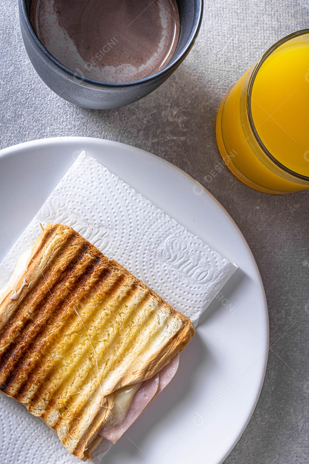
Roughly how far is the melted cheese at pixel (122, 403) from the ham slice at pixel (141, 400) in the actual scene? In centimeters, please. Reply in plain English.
Somewhere around 1.2cm.

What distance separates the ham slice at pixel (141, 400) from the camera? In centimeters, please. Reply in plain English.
It's 40.1cm away.

